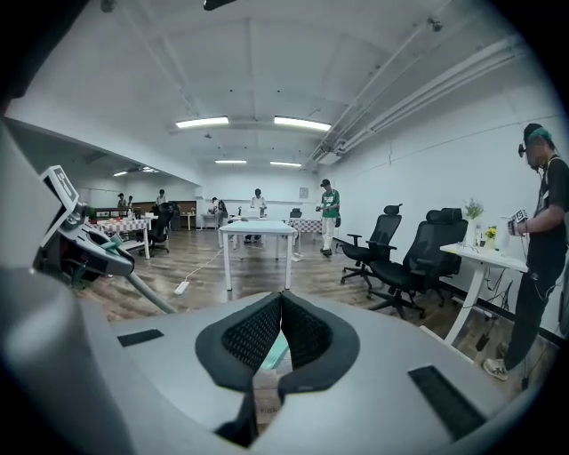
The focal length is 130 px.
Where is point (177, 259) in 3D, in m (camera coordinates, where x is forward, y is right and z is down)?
(2.132, -1.982, 0.659)

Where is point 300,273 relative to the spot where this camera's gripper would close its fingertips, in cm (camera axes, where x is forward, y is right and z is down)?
(190.9, 30.3, 71.2)

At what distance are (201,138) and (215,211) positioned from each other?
292.0 centimetres

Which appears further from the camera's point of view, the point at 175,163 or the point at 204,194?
the point at 204,194

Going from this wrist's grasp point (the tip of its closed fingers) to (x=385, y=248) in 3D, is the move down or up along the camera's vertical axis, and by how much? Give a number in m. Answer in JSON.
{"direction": "down", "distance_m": 0.210}

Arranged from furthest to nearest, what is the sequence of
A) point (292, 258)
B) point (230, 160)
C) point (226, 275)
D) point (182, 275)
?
point (230, 160) > point (292, 258) > point (182, 275) > point (226, 275)

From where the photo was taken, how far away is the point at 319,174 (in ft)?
20.686

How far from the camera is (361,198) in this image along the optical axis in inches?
131.68

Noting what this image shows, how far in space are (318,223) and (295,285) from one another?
238.2 cm

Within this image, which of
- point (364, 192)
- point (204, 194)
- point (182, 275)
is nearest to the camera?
point (182, 275)

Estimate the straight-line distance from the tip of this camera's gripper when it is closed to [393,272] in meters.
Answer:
1.363

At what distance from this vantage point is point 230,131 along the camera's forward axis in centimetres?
356.6

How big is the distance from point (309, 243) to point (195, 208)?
5440 millimetres

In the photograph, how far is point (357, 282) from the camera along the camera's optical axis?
1676 mm

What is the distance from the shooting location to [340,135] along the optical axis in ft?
10.628

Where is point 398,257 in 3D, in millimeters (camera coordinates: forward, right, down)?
(2103, 2281, 644)

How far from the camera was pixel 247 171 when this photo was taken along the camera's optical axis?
600.1 centimetres

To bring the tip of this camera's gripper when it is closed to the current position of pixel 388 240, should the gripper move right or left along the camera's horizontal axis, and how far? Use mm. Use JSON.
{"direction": "right", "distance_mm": 1395}

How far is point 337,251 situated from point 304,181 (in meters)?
4.294

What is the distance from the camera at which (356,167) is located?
11.468ft

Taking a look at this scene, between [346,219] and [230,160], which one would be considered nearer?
[346,219]

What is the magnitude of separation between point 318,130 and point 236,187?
167.24 inches

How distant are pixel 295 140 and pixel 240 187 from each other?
3.281 metres

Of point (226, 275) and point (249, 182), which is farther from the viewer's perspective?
point (249, 182)

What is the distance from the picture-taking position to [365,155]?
120.98 inches

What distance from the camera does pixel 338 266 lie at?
90.63 inches

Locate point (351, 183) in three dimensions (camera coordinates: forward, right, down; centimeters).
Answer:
(379.2, 215.2, -126.5)
